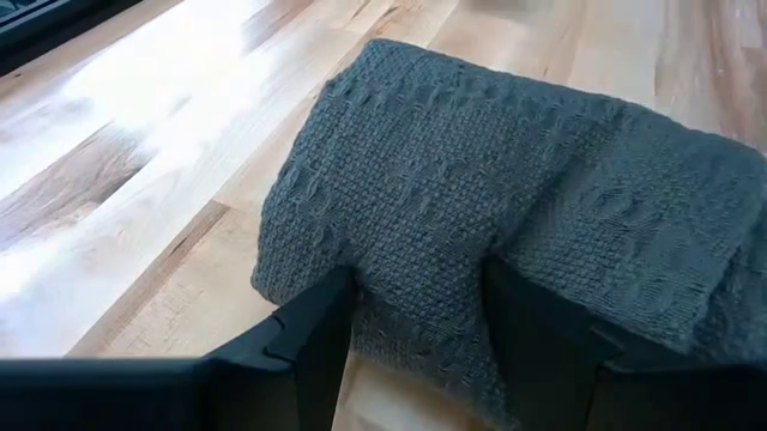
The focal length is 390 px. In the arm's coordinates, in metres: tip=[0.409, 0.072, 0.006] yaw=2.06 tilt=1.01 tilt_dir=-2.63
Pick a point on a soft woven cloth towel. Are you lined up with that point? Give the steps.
Soft woven cloth towel: pixel (459, 162)
Spot straight below the gripper: (422, 292)
Offset right in the picture: about 0.013 m
Offset up in the picture: about 0.034 m
Picture right, in the arm's axes = (cos(yaw), sin(yaw)) = (cos(2.06), sin(2.06)) = (-0.470, 0.883)
Picture up, in the arm's axes = (-sin(yaw), cos(yaw)) = (-0.883, -0.470)
Move = offset right * picture right + offset up * picture up = 0.013 * (-0.470, 0.883) + 0.034 * (-0.883, -0.470) = (-0.036, -0.005) m
Target = tip + move = (0.409, 0.072) + (-0.036, -0.005) = (0.373, 0.067) m
Length of the move = sqrt((-0.036)^2 + (-0.005)^2) = 0.036 m
Lined up (within 0.02 m)? 0.036 >= 0.02, so no
